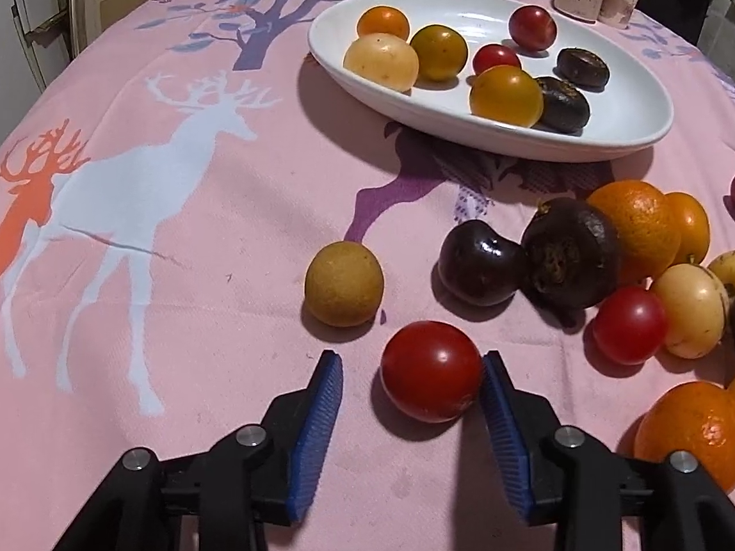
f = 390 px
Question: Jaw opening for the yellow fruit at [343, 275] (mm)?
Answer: 26 mm

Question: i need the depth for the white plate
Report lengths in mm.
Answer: 233 mm

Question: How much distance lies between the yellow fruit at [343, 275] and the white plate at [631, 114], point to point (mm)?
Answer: 236 mm

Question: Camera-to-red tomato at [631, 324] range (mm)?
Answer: 123 mm

